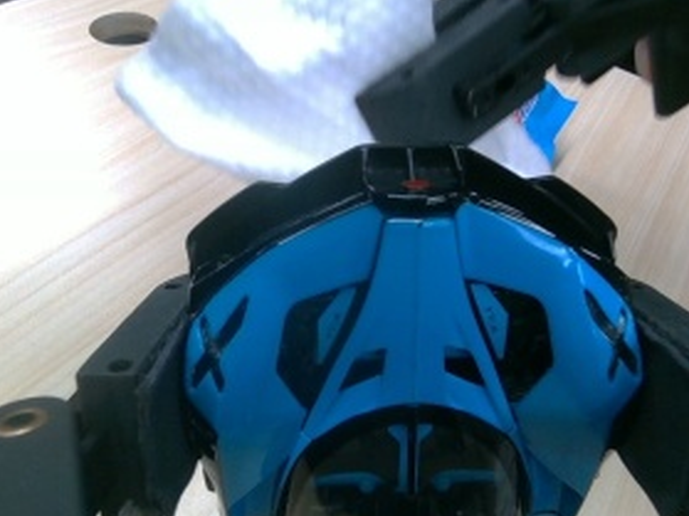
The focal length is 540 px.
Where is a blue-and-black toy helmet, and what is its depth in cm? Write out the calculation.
Pixel: (413, 351)
Edge pixels: (186, 357), (638, 351)
Apparent size = sqrt((638 - 186)^2 + (357 - 351)^2) = 452 px
True size: about 6.0 cm
Distance = focal length * true size / apparent size = 540 * 6.0 / 452 = 7.2 cm
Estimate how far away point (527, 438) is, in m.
0.072
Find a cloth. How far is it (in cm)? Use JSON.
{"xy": [263, 53], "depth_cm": 10.6}
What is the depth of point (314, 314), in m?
0.067
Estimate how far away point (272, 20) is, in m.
0.107
